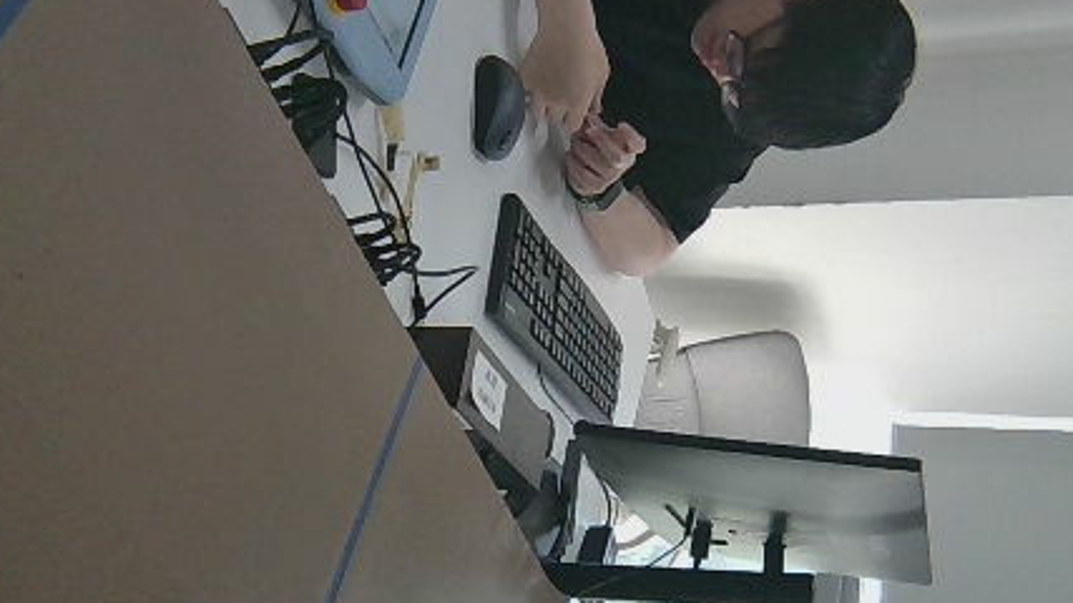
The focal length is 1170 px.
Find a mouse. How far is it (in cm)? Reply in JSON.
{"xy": [501, 91], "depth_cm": 119.5}
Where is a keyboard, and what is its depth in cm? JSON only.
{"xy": [539, 297], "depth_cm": 134.2}
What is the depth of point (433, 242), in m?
1.119
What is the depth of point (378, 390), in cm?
81.4
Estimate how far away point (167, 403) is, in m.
0.605
